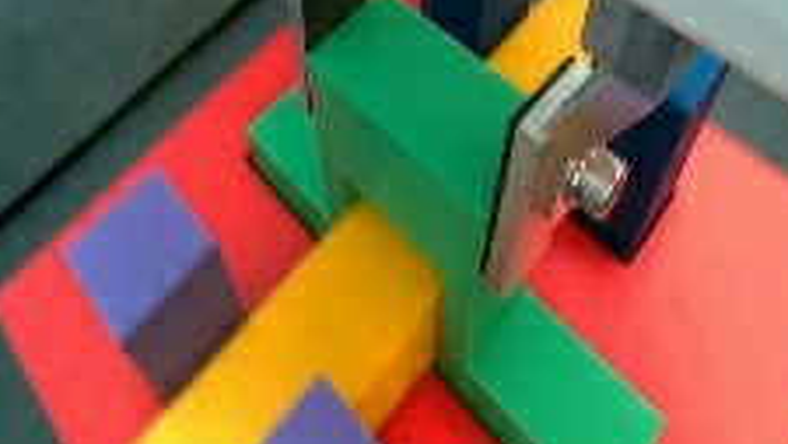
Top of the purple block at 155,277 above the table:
11 centimeters
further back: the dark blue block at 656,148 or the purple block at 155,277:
The dark blue block
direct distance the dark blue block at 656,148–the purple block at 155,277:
14 centimeters
